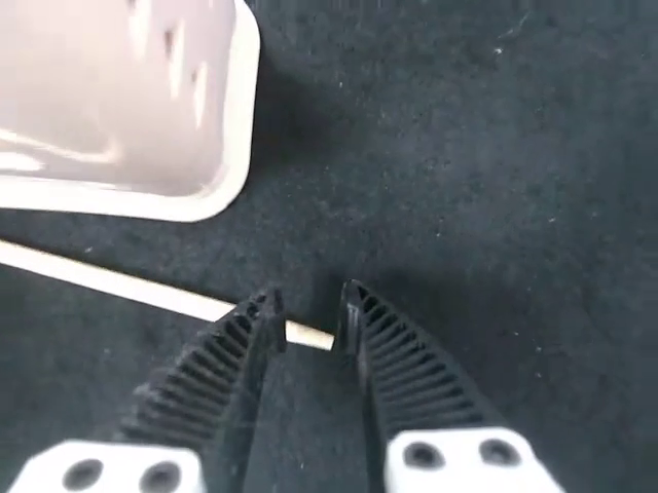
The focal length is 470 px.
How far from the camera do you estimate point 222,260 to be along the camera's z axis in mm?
138

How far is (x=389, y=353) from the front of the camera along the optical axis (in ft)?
0.331

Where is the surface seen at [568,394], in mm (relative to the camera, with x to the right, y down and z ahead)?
(69, 44, 132)

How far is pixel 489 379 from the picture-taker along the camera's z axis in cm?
13.3

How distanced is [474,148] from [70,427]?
144 mm

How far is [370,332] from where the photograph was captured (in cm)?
10.8

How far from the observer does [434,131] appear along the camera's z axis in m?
0.137

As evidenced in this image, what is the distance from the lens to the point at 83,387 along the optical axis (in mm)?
139

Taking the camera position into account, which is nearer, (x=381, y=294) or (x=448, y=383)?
(x=448, y=383)

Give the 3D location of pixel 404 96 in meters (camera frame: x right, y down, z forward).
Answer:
(0.024, -0.042, 0.138)

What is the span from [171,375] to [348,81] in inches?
3.75

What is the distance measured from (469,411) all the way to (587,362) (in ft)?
0.215

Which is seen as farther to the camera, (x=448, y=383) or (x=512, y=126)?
(x=512, y=126)

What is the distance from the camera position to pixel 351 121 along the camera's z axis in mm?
139

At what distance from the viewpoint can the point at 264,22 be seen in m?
0.142

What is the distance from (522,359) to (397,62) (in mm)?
94

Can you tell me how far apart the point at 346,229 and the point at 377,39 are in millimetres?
58

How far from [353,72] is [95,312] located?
10.5 cm

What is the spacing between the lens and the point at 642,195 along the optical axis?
133 millimetres

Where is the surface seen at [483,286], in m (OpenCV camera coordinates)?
(0.046, 0.013, 0.134)

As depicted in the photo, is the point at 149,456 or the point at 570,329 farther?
the point at 570,329
